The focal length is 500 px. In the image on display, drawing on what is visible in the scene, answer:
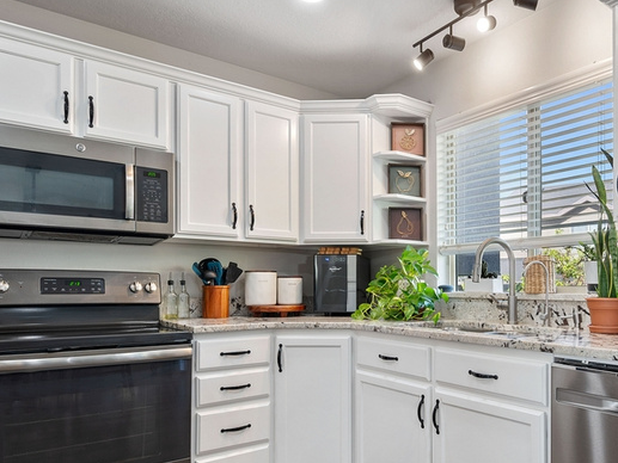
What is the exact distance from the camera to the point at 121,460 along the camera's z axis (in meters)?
2.33

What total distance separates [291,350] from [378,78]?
6.82ft

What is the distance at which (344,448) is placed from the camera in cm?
257

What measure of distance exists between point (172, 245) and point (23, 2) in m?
1.38

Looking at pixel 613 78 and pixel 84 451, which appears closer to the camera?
pixel 613 78

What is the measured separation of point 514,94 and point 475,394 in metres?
1.72

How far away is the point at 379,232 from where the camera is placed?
324cm

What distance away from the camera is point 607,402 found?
4.31 ft

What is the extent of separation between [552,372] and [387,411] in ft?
3.32

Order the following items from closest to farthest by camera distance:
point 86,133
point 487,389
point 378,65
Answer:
point 487,389
point 86,133
point 378,65

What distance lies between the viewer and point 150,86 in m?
2.99

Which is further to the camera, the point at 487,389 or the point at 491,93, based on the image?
the point at 491,93

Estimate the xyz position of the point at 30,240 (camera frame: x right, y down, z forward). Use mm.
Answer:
(-1335, 83, 2942)

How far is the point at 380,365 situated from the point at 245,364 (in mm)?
719

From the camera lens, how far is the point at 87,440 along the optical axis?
7.49ft

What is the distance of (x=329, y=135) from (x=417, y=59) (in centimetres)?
76

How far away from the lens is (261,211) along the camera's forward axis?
322cm

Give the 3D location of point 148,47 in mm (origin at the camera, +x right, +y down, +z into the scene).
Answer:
(-868, -1055, 3442)

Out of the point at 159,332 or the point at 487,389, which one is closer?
the point at 487,389

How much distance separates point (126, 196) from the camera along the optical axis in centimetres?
281

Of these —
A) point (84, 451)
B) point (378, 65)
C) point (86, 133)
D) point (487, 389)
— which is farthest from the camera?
point (378, 65)

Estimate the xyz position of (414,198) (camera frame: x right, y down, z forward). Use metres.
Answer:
(0.70, -0.21, 3.20)

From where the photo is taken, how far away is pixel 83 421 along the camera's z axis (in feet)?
7.52
